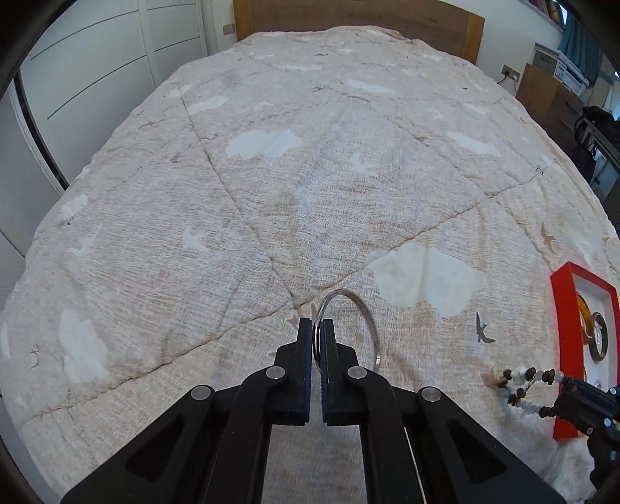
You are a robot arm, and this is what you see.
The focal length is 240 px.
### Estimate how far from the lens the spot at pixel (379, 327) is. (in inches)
6.5 inches.

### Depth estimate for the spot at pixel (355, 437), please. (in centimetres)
12.8 centimetres.

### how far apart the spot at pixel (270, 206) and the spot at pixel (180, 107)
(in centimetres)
45.0 centimetres.

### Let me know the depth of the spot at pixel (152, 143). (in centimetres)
31.3 centimetres.

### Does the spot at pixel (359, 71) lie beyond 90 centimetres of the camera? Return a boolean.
False

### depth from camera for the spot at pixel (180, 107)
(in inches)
15.8 inches.

